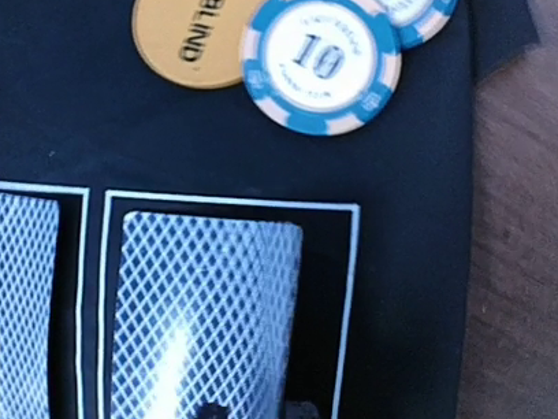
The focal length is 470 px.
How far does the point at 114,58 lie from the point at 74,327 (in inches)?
3.24

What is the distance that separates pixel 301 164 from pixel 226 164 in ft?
0.065

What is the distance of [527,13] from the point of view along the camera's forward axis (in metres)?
0.103

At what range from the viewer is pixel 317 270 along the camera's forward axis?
0.377ft

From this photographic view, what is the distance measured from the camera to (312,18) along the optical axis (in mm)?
108

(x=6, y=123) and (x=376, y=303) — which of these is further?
(x=6, y=123)

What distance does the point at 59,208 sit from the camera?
129mm

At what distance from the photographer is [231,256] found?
4.46 inches

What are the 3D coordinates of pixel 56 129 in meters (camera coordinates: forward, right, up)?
(0.132, -0.069, 0.024)

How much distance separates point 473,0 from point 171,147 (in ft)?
0.301

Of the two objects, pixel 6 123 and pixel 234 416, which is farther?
pixel 6 123

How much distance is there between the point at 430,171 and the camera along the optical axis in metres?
0.110

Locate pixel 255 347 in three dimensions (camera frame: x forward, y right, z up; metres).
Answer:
(0.110, -0.006, -0.034)

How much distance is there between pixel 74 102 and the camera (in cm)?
13.1

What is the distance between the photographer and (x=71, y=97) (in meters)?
0.131

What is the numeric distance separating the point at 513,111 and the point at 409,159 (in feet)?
0.107

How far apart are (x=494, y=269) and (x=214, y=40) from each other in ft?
0.315

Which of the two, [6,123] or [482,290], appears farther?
[6,123]

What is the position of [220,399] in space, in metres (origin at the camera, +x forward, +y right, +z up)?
(0.110, -0.014, -0.048)

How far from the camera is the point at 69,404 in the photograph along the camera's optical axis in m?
0.127

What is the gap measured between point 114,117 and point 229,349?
0.073m
